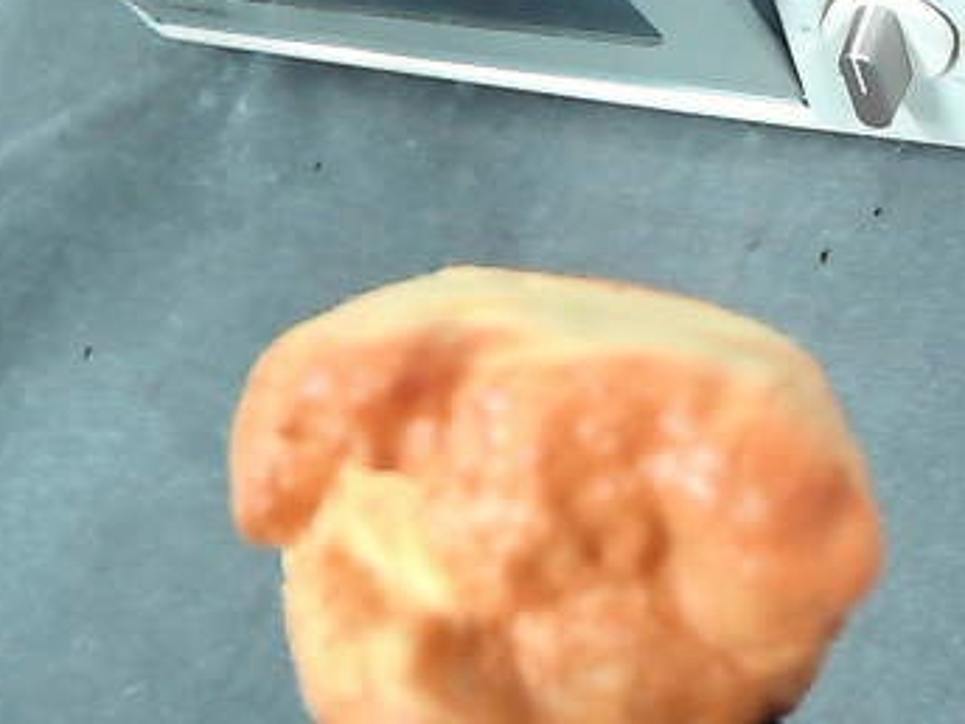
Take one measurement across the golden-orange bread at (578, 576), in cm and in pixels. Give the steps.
Real size ≈ 4.6 cm
Edges: (245, 395), (797, 696)
Apparent size = √((797 - 245)² + (696 - 395)²) = 629 px
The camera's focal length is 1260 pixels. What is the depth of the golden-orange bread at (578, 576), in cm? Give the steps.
Depth = focal length × real size / apparent size = 1260 × 4.6 / 629 = 9.2 cm
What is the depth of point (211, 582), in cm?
45.6
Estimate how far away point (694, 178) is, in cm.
44.4
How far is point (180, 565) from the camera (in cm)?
46.5
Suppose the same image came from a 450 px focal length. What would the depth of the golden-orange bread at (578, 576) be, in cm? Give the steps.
Depth = focal length × real size / apparent size = 450 × 4.6 / 629 = 3.3 cm
